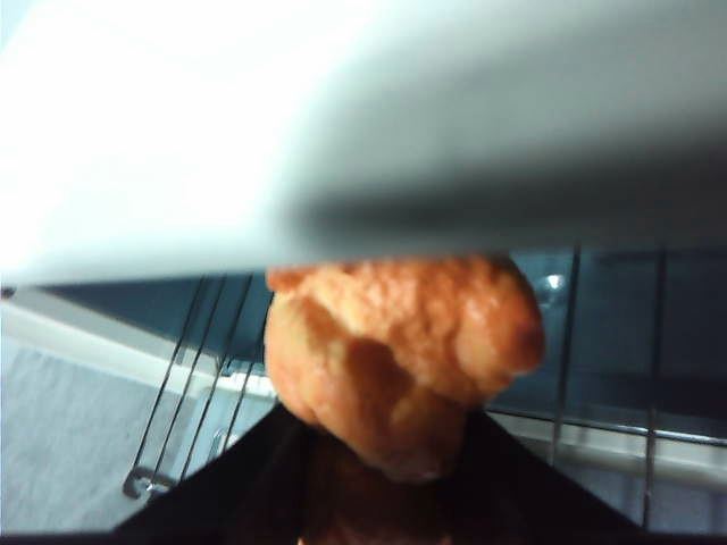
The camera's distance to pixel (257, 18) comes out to 6 cm.
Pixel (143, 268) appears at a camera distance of 8 cm.
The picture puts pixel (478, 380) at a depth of 8 cm.
